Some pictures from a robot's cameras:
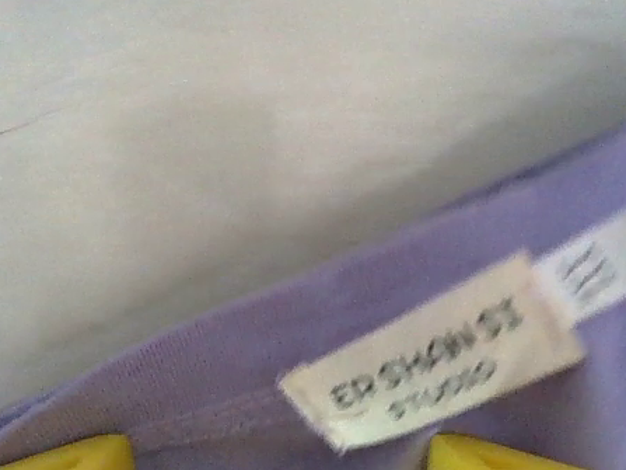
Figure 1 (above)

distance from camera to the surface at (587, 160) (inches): 4
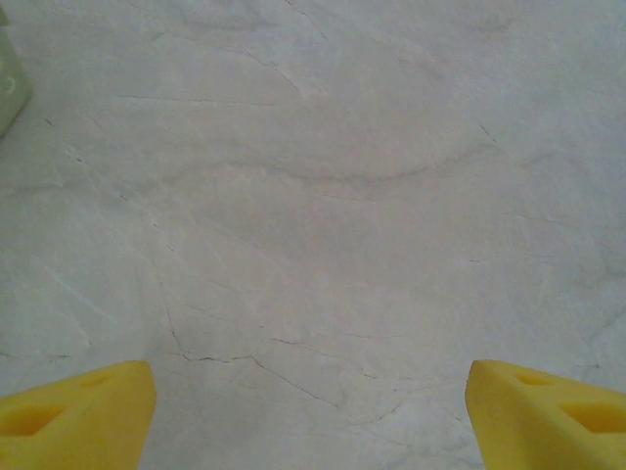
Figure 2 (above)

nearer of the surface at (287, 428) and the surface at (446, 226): surface at (287, 428)
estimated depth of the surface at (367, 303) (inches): 10
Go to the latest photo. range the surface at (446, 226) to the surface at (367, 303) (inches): 3
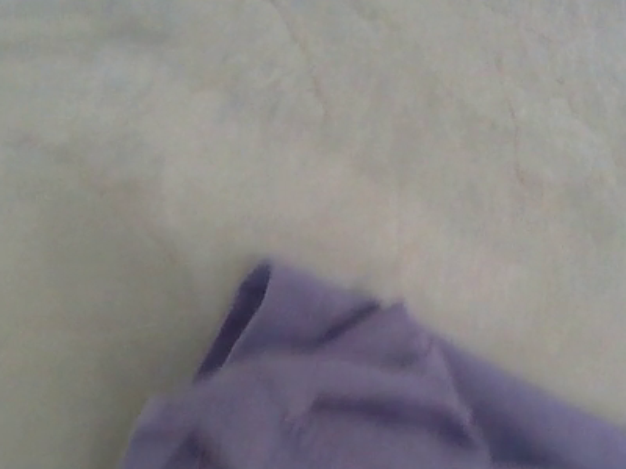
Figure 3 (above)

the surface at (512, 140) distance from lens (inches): 7
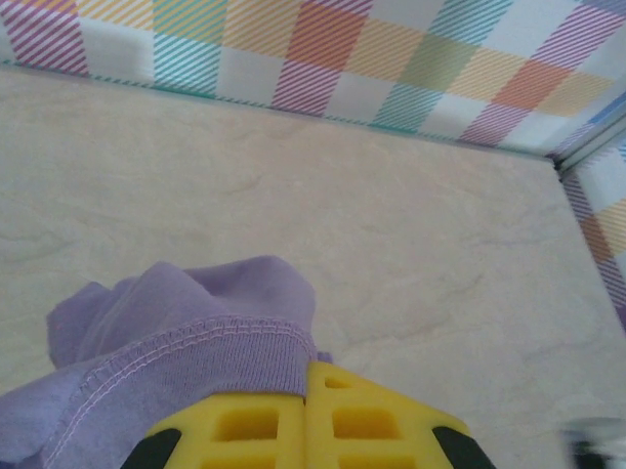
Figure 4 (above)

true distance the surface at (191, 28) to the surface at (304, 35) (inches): 6
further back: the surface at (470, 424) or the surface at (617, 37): surface at (617, 37)
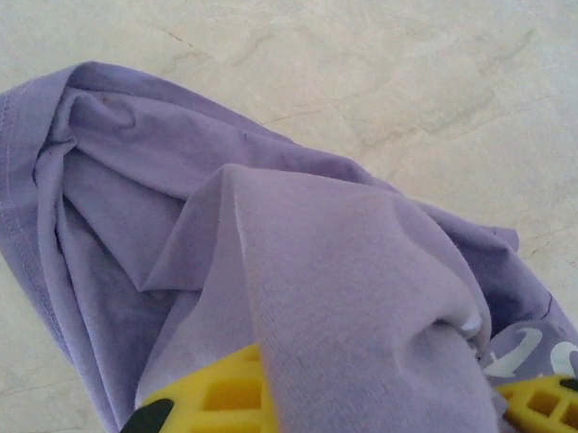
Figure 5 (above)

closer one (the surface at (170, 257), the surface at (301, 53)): surface at (170, 257)
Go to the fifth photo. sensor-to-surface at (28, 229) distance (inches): 8
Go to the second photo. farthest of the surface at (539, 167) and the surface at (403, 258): surface at (539, 167)
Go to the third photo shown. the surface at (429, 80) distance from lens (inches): 7
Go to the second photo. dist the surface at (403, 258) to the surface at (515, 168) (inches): 6
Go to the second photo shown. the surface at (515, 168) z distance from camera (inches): 12
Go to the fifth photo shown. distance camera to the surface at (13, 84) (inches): 8
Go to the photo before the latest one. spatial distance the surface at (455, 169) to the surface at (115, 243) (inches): 21
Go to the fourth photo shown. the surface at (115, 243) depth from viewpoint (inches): 17
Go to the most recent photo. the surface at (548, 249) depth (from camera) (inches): 13
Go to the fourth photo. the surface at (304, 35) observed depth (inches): 21
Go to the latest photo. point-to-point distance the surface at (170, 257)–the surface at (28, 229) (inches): 3
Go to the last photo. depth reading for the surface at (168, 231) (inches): 8
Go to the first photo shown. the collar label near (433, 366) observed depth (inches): 4
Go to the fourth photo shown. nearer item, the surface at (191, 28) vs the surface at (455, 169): surface at (191, 28)
